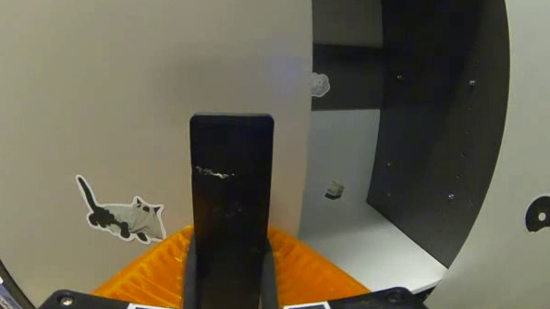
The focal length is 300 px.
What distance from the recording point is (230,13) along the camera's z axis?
0.402 ft

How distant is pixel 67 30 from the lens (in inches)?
4.81

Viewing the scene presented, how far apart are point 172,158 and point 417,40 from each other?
0.39 meters

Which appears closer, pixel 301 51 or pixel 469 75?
pixel 301 51

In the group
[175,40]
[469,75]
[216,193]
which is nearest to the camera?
[216,193]

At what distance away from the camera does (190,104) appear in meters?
0.15

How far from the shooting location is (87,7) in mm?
120

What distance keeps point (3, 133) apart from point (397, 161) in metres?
0.52

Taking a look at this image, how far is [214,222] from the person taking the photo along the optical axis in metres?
0.12

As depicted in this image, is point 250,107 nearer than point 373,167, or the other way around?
point 250,107

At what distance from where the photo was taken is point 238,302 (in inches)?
5.22

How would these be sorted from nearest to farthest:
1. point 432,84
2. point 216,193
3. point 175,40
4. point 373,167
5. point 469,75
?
point 216,193
point 175,40
point 469,75
point 432,84
point 373,167

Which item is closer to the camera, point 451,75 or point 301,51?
point 301,51

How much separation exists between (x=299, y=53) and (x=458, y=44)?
285 millimetres

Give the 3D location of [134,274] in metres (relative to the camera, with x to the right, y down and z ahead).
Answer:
(-0.048, 0.053, 0.093)

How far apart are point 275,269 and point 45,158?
15.3 cm

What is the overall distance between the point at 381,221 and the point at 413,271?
0.516ft

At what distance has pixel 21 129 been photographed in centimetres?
13.6

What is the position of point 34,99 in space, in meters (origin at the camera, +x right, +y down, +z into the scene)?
(-0.143, -0.030, 0.131)

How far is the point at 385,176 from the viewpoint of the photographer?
1.688 ft

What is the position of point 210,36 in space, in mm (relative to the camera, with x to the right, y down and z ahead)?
(-30, -63, 126)

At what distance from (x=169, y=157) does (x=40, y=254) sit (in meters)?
0.15

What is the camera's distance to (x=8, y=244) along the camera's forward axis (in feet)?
0.53
